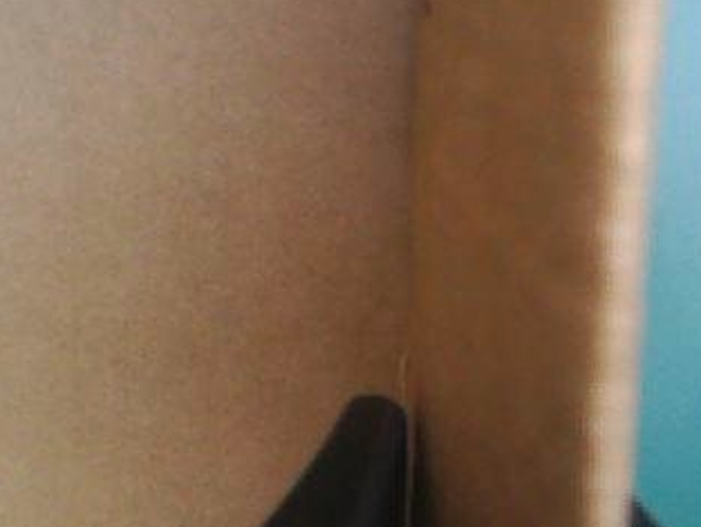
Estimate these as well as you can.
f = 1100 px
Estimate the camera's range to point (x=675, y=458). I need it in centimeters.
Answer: approx. 17 cm
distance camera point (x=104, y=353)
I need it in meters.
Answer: approx. 0.17 m
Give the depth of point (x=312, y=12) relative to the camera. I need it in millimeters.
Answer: approx. 155 mm
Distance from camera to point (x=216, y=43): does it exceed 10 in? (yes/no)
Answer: no
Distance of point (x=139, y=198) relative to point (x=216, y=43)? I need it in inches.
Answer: approx. 1 in
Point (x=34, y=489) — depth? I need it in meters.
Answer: approx. 0.17 m
